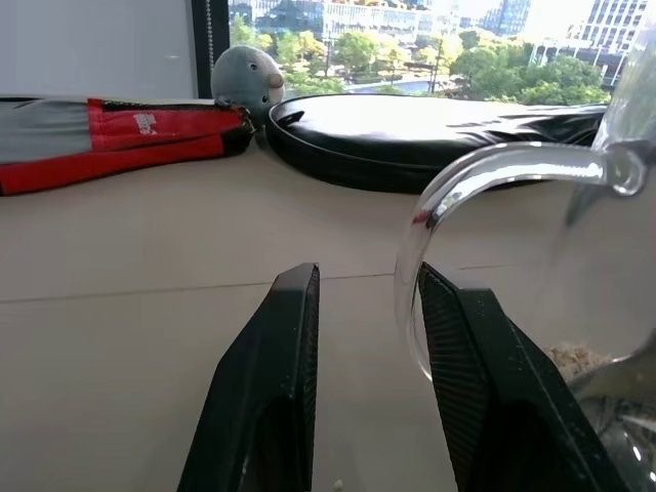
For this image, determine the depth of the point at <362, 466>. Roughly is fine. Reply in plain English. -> About 83 mm.
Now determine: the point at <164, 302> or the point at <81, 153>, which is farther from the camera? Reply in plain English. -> My answer is the point at <81, 153>.
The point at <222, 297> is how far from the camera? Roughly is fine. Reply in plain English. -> Depth: 150 mm.
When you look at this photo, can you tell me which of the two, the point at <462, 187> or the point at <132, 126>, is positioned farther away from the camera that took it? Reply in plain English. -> The point at <132, 126> is the farther one.
